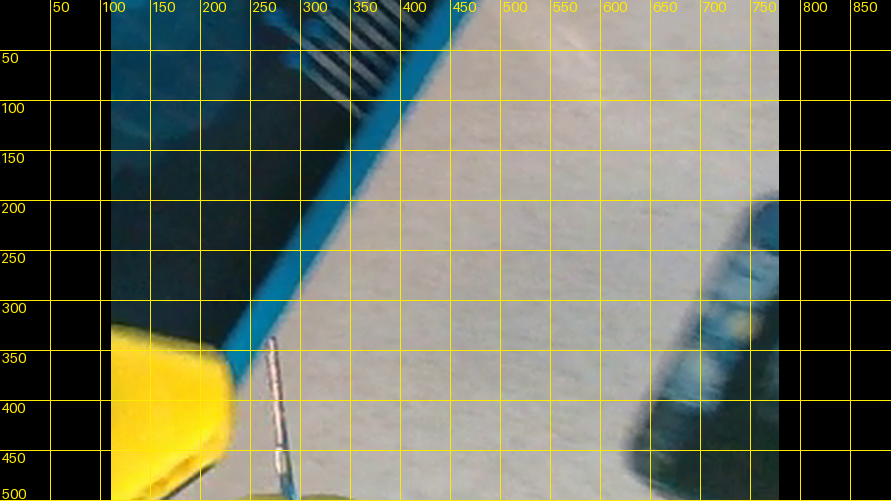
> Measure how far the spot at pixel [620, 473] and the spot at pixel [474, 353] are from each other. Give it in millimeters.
roughly 144 millimeters
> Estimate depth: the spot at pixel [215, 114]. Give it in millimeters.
roughly 809 millimeters
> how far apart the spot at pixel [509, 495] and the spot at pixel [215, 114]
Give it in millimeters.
roughly 466 millimeters
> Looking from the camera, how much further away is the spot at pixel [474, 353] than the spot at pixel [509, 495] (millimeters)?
roughly 85 millimeters
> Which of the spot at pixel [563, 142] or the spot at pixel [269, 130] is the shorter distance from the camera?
the spot at pixel [563, 142]
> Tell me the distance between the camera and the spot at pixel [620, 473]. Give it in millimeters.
roughly 458 millimeters
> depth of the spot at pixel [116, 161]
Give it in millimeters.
roughly 758 millimeters
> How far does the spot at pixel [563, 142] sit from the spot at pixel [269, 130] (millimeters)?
roughly 313 millimeters
